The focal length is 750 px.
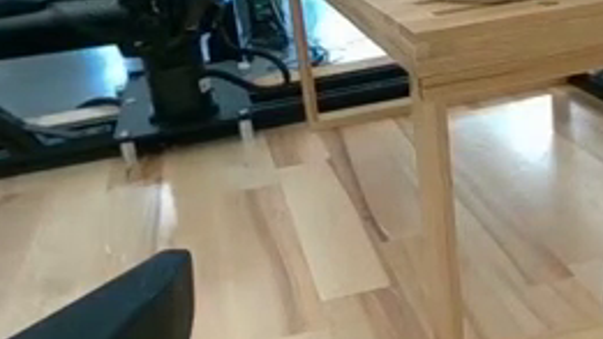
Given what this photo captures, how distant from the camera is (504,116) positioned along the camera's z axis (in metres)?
0.64

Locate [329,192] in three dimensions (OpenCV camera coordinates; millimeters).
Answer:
(21, 17, 552)

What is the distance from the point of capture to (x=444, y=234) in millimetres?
308

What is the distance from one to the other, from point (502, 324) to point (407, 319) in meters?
0.05

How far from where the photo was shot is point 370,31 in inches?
12.84

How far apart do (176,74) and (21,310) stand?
0.28 metres

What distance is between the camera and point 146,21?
64.7cm

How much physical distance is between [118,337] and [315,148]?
1.839 feet

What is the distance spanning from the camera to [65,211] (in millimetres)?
596

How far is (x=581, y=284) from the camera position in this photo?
397 mm

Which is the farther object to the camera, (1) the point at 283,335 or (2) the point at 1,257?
(2) the point at 1,257

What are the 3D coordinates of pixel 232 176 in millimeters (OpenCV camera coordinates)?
(-55, 5, 608)

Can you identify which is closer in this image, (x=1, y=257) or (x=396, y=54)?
(x=396, y=54)

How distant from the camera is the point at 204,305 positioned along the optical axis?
1.445ft

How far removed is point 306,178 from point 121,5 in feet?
0.74

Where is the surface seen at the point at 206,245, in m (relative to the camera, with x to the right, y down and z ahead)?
(-0.063, 0.051, 0.506)

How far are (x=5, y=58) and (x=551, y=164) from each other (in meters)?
0.88

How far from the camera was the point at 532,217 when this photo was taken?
473mm

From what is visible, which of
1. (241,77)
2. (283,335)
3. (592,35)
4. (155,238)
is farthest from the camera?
(241,77)

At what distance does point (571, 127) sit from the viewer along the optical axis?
1.964 ft

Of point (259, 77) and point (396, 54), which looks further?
point (259, 77)

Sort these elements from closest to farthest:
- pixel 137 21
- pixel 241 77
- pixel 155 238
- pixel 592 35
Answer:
pixel 592 35 < pixel 155 238 < pixel 137 21 < pixel 241 77

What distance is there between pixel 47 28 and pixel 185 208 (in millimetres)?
647
